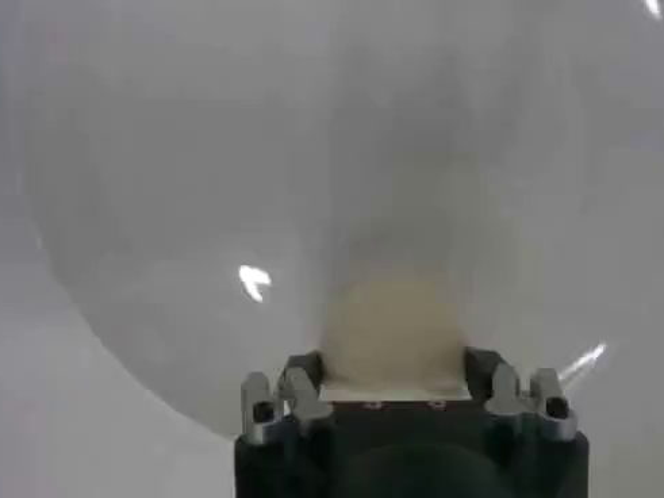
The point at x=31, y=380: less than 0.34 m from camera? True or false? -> true
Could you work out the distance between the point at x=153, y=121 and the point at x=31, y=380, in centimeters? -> 15.1
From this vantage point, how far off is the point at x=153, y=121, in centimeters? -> 20.9
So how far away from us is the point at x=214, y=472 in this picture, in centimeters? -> 25.5
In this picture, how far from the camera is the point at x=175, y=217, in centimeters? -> 22.0
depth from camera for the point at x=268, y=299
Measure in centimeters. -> 23.3
